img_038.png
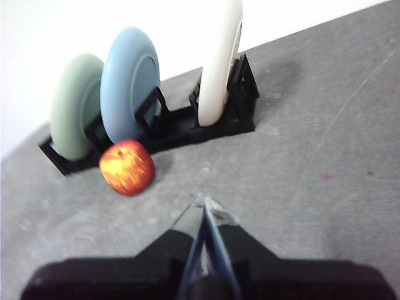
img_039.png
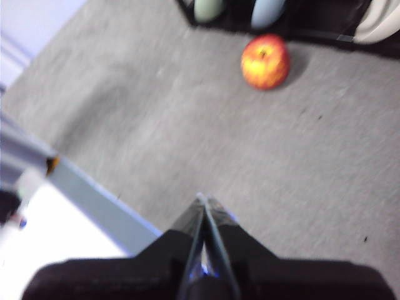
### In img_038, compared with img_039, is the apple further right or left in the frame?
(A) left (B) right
(A) left

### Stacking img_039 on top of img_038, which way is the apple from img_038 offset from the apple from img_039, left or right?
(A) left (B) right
(A) left

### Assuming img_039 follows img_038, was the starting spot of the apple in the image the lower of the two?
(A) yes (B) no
(A) yes

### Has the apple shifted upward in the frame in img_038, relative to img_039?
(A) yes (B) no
(B) no

